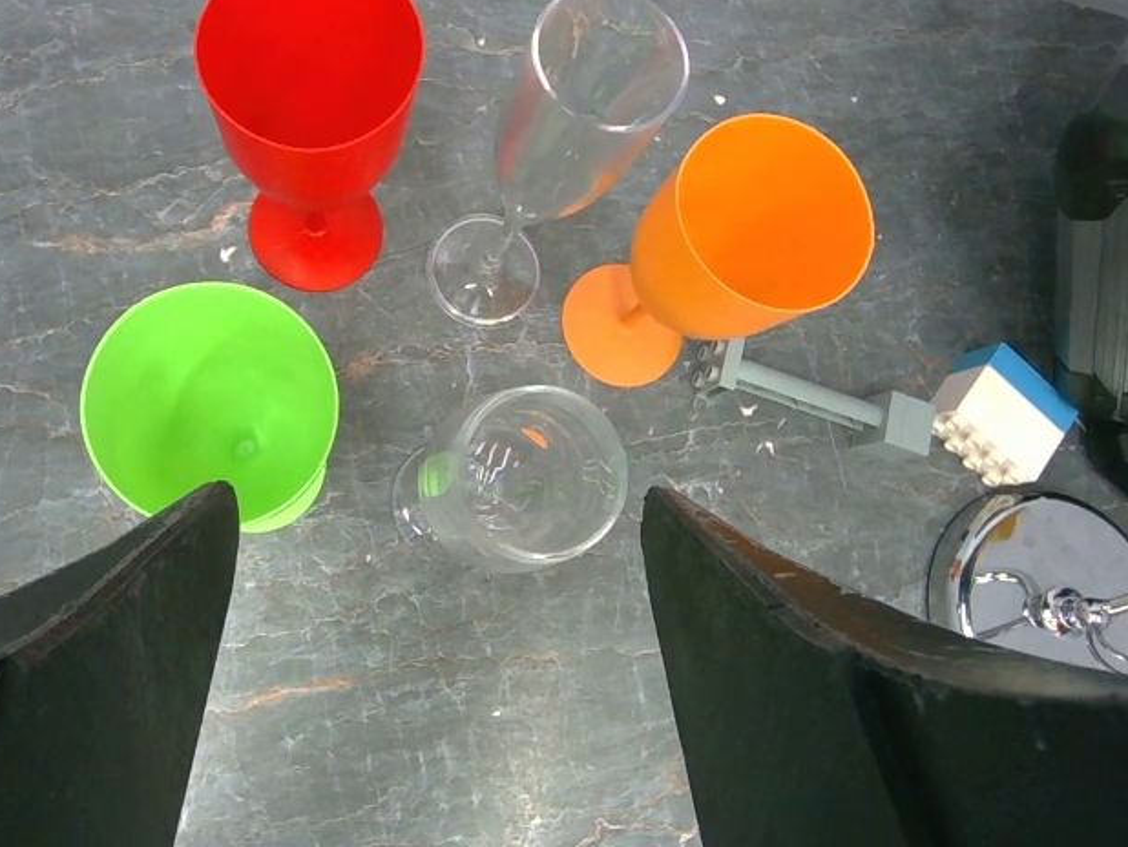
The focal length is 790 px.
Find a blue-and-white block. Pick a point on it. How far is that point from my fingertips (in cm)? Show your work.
Where the fingertips would meet: at (443, 510), depth ≈ 14.9 cm
Blue-and-white block: at (1002, 417), depth ≈ 46.3 cm
Ahead = object depth - fingertip depth = 46.3 - 14.9 = 31.4 cm
Right of the fingertips ≈ 32.7 cm
Down from the fingertips ≈ -1.5 cm
Distance = √(ahead² + right² + down²) = √(31.4² + 32.7² + (-1.5)²) = 45.4 cm
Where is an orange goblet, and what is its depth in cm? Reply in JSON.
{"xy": [756, 234], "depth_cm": 36.3}
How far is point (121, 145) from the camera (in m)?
0.44
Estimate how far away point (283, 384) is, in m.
0.33
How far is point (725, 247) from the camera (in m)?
0.38
